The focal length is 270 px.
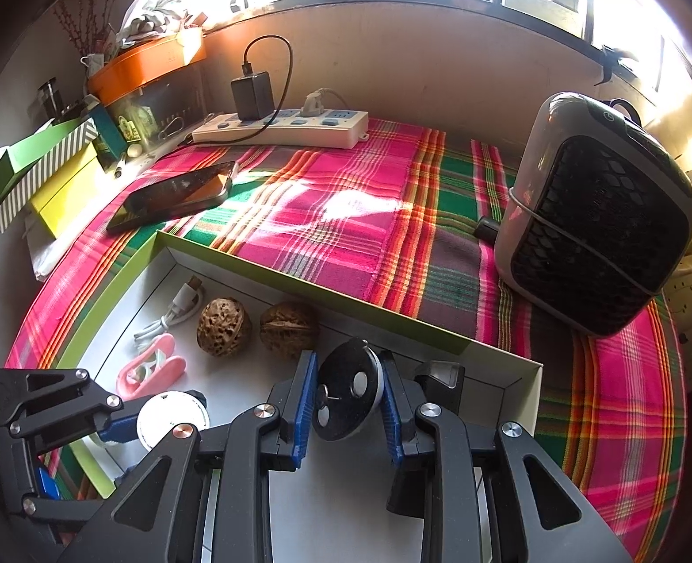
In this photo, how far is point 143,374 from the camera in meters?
0.11

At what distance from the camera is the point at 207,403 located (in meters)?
0.12

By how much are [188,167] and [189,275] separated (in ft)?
0.70

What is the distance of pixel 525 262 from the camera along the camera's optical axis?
0.423ft

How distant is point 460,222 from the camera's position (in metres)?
0.20

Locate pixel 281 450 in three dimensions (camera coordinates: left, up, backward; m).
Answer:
(0.018, -0.047, -0.064)

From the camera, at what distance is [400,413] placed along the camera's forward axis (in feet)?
0.25

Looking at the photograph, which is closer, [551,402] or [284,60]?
[551,402]

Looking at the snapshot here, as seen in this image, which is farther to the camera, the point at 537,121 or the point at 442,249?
the point at 442,249

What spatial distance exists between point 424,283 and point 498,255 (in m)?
0.05

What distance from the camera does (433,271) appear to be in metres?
0.17

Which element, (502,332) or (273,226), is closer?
(502,332)

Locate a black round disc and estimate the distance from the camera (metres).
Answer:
(348, 396), 0.097 metres

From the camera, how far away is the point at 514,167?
269 mm

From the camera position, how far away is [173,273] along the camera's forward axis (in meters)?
0.17

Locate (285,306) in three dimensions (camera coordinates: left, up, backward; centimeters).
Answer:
(2.9, -1.2, -12.7)

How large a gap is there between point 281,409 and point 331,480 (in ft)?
0.18

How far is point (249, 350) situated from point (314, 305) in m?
0.05
